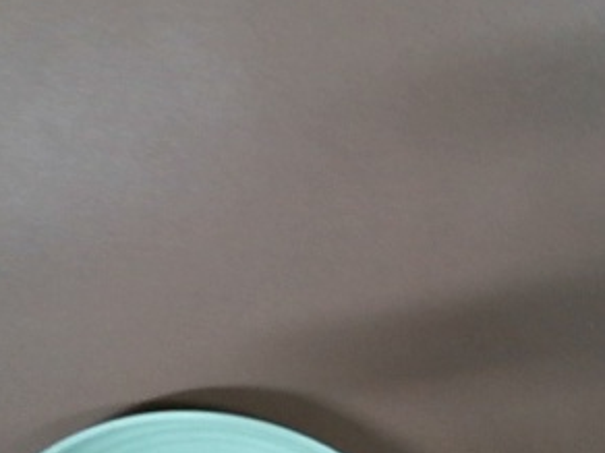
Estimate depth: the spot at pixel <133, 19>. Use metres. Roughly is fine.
Estimated at 0.29 metres.

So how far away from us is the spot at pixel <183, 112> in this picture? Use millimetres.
Looks like 291 millimetres.

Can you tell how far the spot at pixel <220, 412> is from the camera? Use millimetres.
It's about 306 millimetres away.

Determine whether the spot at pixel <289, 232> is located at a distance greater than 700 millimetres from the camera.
No

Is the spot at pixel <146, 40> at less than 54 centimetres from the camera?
Yes

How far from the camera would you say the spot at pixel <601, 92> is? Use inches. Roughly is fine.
11 inches or so.

